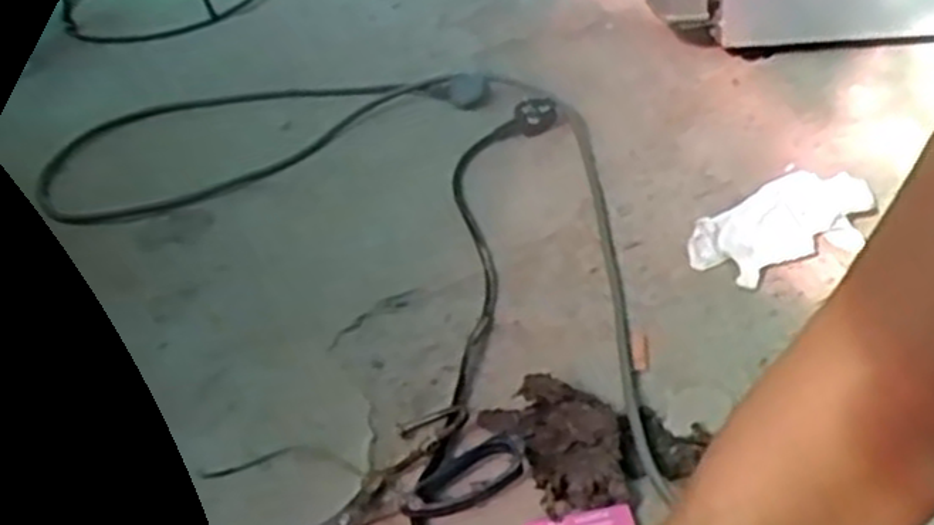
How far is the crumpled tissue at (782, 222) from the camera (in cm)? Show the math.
Endpoints: (689, 260), (874, 194)
Real span: about 14.5 cm
Span in pixels = sqrt((874 - 689)^2 + (260 - 194)^2) = 196 px
Focal length: about 970 px
Distance from the camera = focal length * real span / span in pixels = 970 * 14.5 / 196 = 71.8 cm
